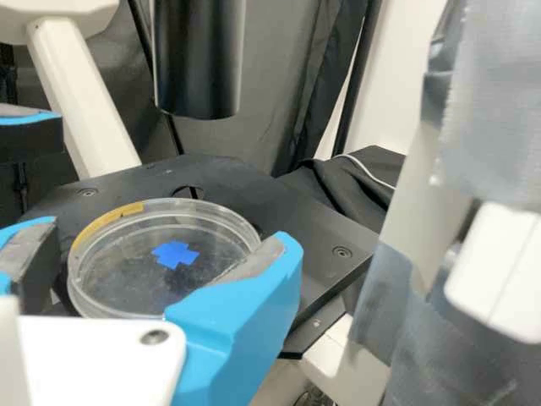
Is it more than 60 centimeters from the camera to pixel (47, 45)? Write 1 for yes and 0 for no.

0

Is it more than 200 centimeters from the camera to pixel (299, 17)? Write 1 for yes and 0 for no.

0

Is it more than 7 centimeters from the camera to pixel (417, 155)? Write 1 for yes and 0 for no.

1

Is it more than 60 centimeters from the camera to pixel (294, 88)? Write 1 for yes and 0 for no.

1

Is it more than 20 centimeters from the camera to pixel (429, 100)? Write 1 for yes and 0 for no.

0

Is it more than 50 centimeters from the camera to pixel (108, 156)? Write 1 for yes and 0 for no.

0

